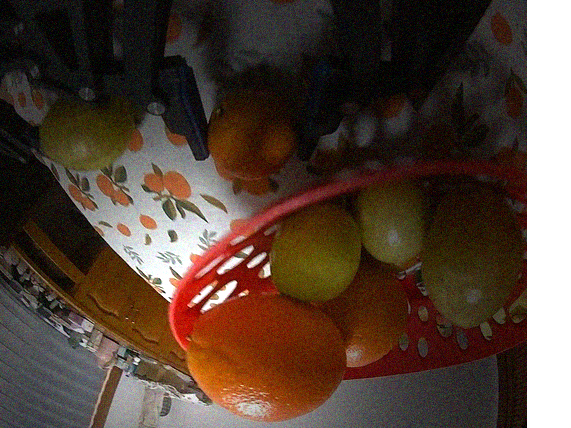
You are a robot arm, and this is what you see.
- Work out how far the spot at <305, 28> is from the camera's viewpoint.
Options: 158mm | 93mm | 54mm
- 93mm
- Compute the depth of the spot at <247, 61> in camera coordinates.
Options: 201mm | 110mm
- 110mm
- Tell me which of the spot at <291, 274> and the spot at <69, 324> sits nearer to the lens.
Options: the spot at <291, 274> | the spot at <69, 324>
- the spot at <291, 274>
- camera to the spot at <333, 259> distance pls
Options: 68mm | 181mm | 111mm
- 111mm
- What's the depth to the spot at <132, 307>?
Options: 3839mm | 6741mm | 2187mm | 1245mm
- 1245mm
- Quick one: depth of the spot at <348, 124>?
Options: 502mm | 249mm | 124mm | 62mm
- 124mm
